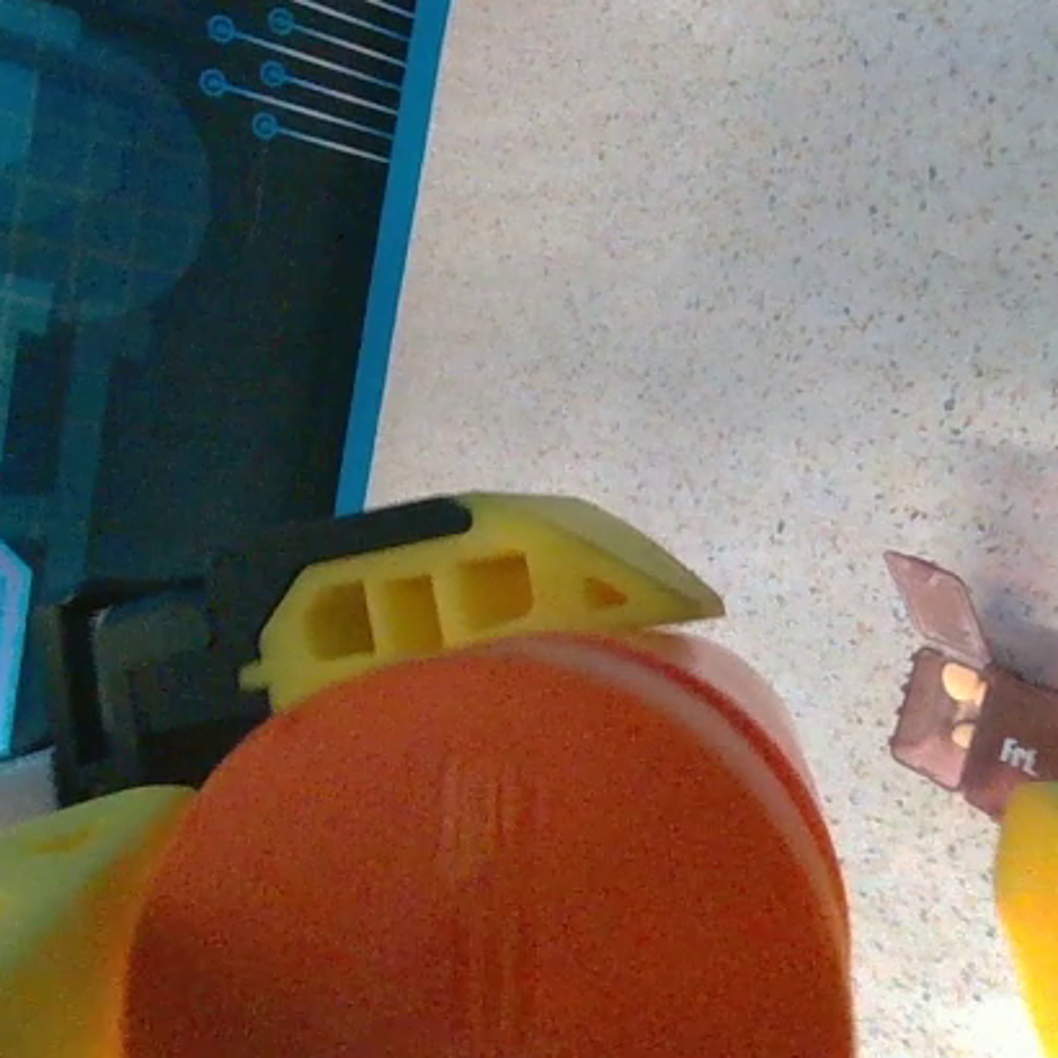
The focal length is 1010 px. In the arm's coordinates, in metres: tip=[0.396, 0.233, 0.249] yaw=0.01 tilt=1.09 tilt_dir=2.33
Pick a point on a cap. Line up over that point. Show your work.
Cap: at (494, 868)
Spot straight below the gripper: right of the picture
Gap right in the picture ≈ 0.020 m (as if seen from straight overhead; perspective puts the point's pixel left of the landing spot)
Gap up in the picture ≈ 0.002 m
Picture right, in the arm's axes = (cos(yaw), sin(yaw)) = (cos(0.01), sin(0.01)) = (1.000, 0.010)
Picture up, in the arm's axes = (-sin(yaw), cos(yaw)) = (-0.010, 1.000)
Move = gap right × picture right + gap up × picture up = 0.020 × (1.000, 0.010) + 0.002 × (-0.010, 1.000) = (0.020, 0.002) m
Target = tip + move = (0.396, 0.233) + (0.020, 0.002) = (0.416, 0.235) m
Length of the move = √(0.020² + 0.002²) = 0.02010 m
Lined up before the move (within 0.02 m)? 0.02010 ≥ 0.02, so no
